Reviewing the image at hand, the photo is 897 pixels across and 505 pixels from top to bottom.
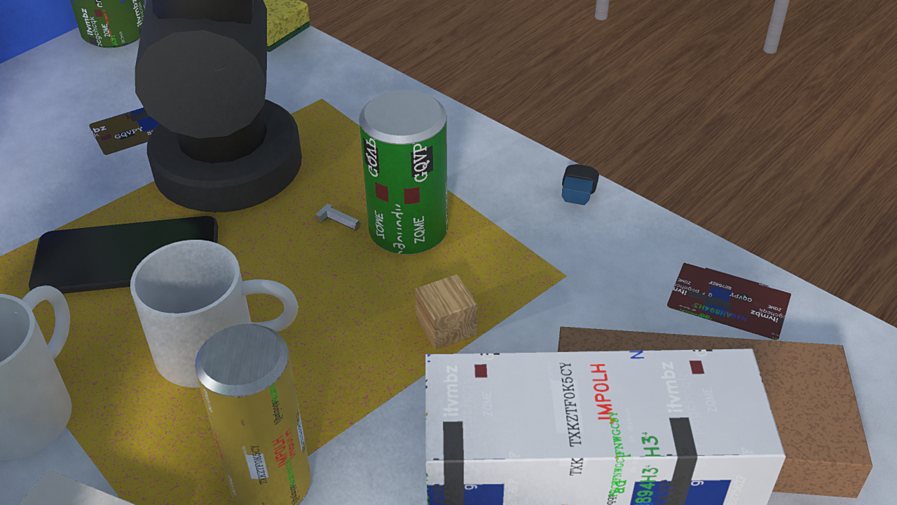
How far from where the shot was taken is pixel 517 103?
6.700 feet

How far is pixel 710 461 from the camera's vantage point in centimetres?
44.5

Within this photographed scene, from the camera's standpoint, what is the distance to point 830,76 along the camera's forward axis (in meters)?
2.102

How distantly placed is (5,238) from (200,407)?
0.865 feet

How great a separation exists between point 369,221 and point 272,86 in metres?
0.251

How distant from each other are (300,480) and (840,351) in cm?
37.8

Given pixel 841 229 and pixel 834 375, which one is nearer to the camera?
pixel 834 375

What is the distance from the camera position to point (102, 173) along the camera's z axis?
0.894m

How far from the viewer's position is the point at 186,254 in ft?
2.379

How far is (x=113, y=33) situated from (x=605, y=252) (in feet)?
1.847

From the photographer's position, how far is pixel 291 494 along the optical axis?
0.633 meters

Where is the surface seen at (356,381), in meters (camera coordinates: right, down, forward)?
(-0.067, 0.093, 0.722)

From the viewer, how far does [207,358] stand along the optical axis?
56.4cm

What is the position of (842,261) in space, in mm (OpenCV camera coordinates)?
(674, 16, 1706)

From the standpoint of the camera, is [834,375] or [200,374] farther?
[834,375]

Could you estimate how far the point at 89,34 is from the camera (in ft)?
3.373

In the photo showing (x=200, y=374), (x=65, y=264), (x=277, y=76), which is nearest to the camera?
(x=200, y=374)
